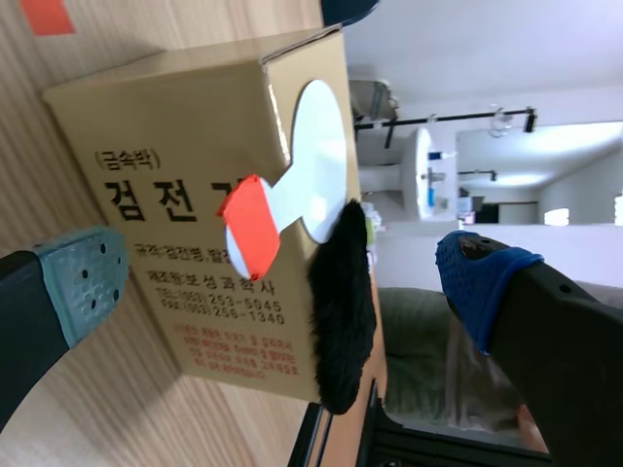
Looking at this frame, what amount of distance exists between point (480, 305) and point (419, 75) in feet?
7.00

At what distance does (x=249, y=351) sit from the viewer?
0.639 feet

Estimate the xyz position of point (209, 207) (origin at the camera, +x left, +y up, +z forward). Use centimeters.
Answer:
(4.3, 0.9, 15.1)

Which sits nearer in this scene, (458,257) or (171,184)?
(458,257)

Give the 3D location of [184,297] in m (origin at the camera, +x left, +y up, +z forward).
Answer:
(0.066, -0.033, 0.188)

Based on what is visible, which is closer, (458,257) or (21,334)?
(21,334)

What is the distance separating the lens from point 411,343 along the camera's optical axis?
1042 mm

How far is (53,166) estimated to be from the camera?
0.536ft

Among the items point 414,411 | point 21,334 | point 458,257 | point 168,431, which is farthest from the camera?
point 414,411

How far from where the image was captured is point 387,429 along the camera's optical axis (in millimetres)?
771

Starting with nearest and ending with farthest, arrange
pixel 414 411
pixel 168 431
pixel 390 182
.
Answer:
pixel 168 431
pixel 414 411
pixel 390 182

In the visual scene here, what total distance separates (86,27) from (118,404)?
18.9cm

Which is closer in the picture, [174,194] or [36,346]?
[36,346]

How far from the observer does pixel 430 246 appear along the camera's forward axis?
2.24 m

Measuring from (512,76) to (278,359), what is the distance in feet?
7.28

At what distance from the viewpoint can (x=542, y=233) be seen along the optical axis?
7.115 ft

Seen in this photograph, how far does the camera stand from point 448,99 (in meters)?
2.26

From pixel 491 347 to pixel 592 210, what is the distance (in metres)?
3.19

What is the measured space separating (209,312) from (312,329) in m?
0.05

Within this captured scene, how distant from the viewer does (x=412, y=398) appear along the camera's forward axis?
39.88 inches

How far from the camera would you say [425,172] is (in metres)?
2.27

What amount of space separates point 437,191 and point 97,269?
242.8 cm

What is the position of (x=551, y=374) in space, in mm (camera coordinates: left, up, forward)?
(-46, -28, 74)
